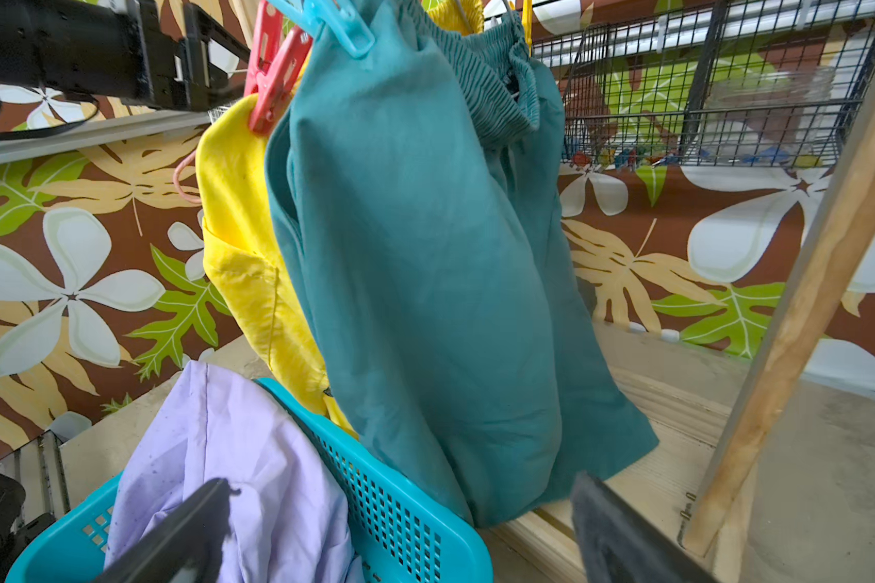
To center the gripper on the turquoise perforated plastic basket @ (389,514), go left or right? Left.
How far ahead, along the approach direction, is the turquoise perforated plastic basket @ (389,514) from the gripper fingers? ~0.137 m.
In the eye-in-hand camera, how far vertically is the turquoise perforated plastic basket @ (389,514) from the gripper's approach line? 0.216 m down.
